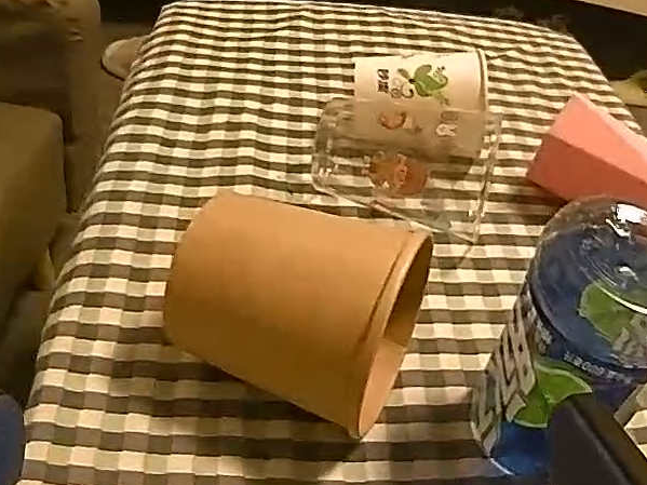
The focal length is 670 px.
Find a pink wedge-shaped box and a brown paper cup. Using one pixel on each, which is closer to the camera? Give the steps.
Pink wedge-shaped box: pixel (611, 159), depth ~ 35.7 cm
Brown paper cup: pixel (298, 310), depth ~ 23.7 cm
Compare the depths: 23.7 < 35.7
Answer: brown paper cup
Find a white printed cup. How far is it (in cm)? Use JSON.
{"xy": [422, 83], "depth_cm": 39.3}
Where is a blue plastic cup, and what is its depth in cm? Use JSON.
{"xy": [595, 332], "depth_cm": 20.3}
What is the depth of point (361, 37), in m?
0.549
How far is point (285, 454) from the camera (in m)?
0.264
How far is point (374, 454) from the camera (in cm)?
26.7
